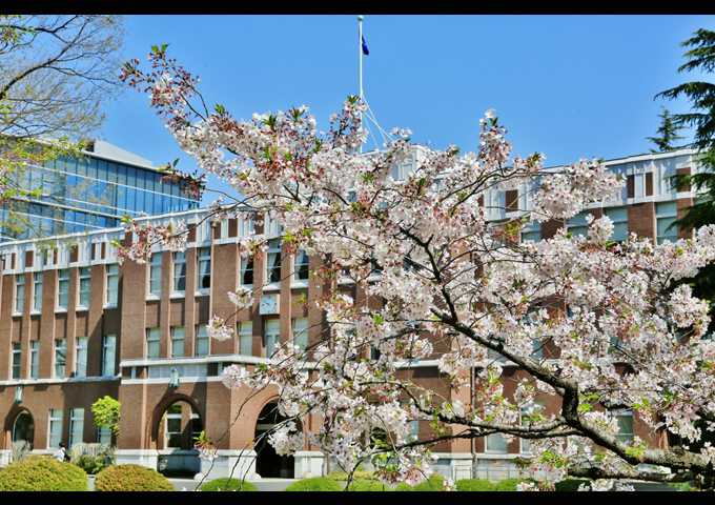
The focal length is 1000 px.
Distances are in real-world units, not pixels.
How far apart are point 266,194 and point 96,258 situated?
131 ft

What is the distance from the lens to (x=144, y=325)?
42438 mm

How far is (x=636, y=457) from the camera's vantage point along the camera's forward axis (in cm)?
712

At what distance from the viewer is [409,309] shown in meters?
7.36

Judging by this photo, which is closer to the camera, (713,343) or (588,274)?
(588,274)

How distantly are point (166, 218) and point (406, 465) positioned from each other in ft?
117

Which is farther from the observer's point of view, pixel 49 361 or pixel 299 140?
pixel 49 361

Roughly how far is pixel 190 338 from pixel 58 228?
65.5 feet

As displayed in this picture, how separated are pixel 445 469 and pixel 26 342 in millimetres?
23725

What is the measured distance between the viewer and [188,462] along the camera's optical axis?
38969mm

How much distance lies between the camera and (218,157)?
329 inches

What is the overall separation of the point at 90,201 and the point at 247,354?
1992 centimetres

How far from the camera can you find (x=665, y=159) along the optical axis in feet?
104

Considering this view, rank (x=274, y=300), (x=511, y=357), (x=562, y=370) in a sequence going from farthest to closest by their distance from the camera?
(x=274, y=300) > (x=562, y=370) > (x=511, y=357)

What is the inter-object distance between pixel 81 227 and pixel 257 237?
2597 inches

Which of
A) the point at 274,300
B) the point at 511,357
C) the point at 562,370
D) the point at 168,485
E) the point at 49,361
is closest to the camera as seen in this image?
the point at 511,357

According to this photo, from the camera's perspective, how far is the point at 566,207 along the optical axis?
7.95 meters

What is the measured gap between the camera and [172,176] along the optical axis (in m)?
8.20

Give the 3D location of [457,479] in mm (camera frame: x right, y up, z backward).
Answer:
(3182, -7180, -31609)

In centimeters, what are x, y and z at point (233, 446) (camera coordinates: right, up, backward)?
(-454, -712, -3662)

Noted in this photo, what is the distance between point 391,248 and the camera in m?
7.30

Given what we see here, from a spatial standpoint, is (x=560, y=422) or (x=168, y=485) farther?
(x=168, y=485)

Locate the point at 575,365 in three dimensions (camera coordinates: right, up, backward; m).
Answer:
(1.79, -0.93, -8.20)
